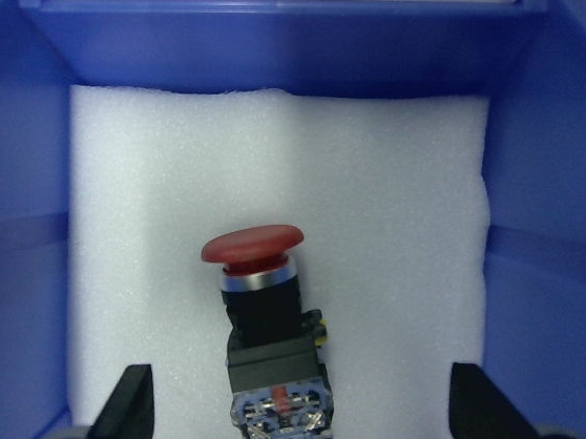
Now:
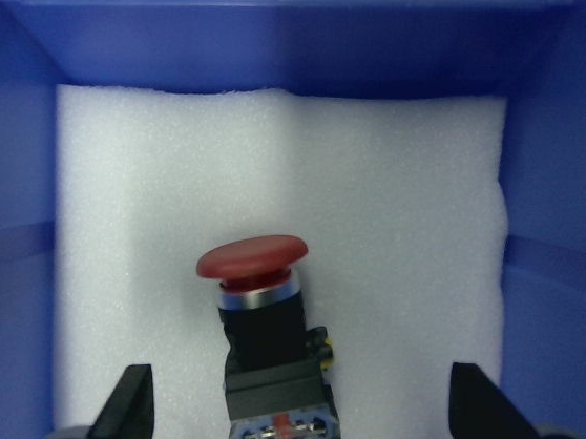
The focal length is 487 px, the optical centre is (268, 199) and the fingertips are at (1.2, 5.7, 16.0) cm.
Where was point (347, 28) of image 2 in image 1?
[340, 33]
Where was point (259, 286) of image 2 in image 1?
[259, 270]
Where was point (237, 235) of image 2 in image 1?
[238, 225]
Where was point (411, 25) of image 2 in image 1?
[400, 31]
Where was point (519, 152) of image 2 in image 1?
[500, 148]
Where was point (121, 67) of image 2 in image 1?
[130, 69]
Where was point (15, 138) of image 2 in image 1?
[33, 134]
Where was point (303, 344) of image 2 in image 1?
[299, 325]
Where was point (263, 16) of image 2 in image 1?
[263, 22]
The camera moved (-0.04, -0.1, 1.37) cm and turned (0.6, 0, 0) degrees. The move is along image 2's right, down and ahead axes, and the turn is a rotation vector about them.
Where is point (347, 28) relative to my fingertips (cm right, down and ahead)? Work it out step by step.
Match in image 1: (340, 33)
Lens distortion: small, but there's too little parallax to triangulate reliably
Depth ≈ 15.6 cm
Right of the camera = (x − centre x) × depth / focal length = (347 − 268) × 15.6 / 487 = 2.5 cm
Down from the camera = (y − centre y) × depth / focal length = (28 − 199) × 15.6 / 487 = -5.5 cm
Offset = (right, down, depth) − fingertips = (2.5, -5.5, 15.6) − (1.2, 5.7, 16.0) = (1.3, -11.2, -0.4) cm
Between the fingers? no
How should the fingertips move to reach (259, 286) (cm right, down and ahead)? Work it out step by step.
Match in image 1: (259, 270)
Lens distortion: small, but there's too little parallax to triangulate reliably
Depth ≈ 15.5 cm
Right of the camera = (x − centre x) × depth / focal length = (259 − 268) × 15.5 / 487 = -0.3 cm
Down from the camera = (y − centre y) × depth / focal length = (286 − 199) × 15.5 / 487 = 2.8 cm
Offset = (right, down, depth) − fingertips = (-0.3, 2.8, 15.5) − (1.2, 5.7, 16.0) = (-1.5, -2.9, -0.5) cm
Between the fingers? no
